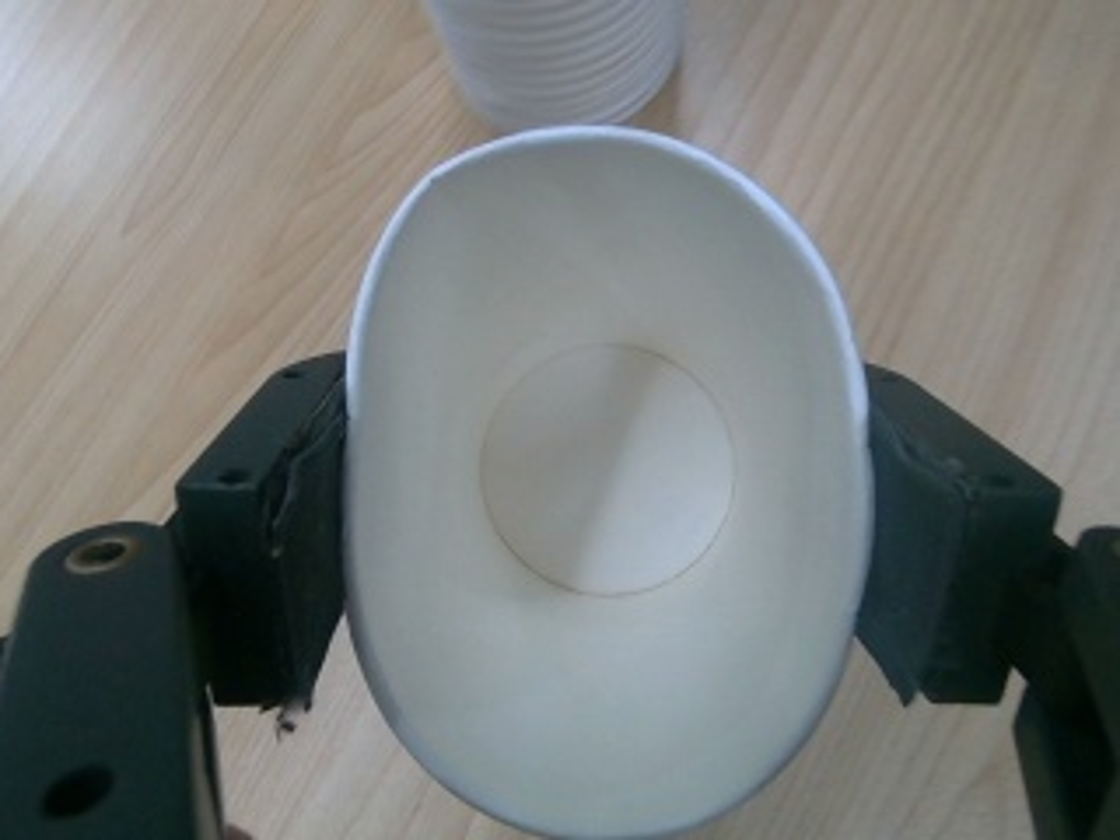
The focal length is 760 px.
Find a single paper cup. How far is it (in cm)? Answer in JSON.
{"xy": [610, 470], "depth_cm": 12.7}
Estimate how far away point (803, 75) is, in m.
0.222
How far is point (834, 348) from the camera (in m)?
0.094
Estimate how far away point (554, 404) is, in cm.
13.1
